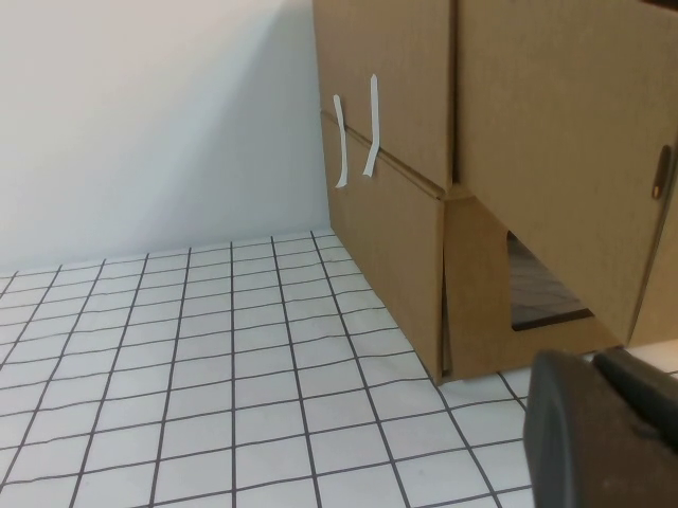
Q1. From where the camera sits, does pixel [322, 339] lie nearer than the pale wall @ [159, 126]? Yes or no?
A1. yes

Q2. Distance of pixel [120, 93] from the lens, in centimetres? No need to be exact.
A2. Looks like 75 cm.

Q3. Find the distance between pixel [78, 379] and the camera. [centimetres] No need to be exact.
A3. It's about 56 cm away.

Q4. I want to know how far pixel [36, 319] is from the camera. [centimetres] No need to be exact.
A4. Roughly 69 cm from the viewpoint.

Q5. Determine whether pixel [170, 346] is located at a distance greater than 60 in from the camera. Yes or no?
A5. no

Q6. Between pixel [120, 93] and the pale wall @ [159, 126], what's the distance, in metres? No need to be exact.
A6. It's about 0.06 m.

